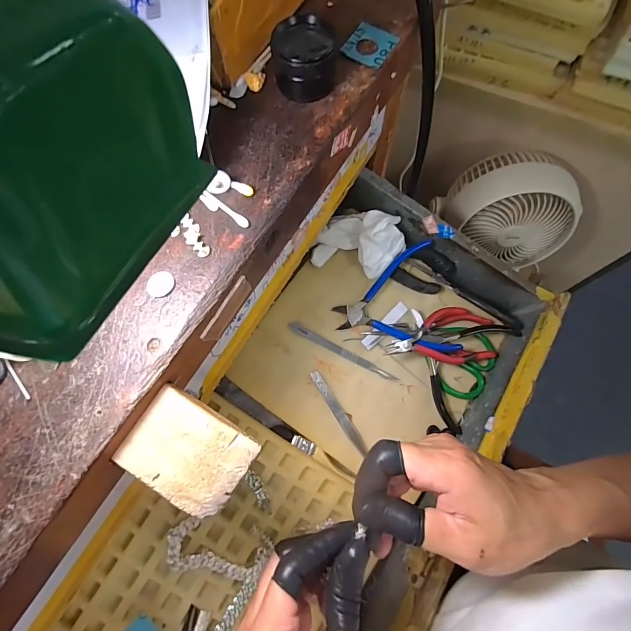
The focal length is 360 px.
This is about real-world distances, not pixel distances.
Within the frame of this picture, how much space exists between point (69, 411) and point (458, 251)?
0.416 meters

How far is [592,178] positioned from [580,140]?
0.087 metres

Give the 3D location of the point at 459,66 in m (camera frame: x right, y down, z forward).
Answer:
(0.220, -0.381, 0.556)

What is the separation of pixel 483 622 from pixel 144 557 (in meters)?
0.315

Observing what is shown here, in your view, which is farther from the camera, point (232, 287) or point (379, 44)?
point (379, 44)

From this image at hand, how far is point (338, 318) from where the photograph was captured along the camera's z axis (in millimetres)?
428

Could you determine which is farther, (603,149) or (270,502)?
(603,149)

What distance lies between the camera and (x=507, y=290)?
44.9cm

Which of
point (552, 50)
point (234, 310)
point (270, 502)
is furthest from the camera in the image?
point (552, 50)

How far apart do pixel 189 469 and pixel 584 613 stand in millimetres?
262

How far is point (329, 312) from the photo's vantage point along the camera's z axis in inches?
16.79

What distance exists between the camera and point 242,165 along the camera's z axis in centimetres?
22.7

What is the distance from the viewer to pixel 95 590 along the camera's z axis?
0.356m

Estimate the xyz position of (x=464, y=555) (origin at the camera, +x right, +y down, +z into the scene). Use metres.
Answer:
(0.089, 0.143, 0.217)

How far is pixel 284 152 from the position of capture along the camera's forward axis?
0.754 ft

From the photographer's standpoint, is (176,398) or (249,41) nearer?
(176,398)

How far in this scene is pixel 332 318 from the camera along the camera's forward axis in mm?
427

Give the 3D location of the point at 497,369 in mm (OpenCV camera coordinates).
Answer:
(221, 66, 440)

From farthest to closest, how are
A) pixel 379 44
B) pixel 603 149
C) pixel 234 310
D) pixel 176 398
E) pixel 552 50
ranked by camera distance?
pixel 603 149, pixel 552 50, pixel 379 44, pixel 234 310, pixel 176 398

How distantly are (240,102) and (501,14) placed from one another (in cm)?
46.6

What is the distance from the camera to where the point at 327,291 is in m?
0.430

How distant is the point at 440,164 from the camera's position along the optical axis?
0.688 m
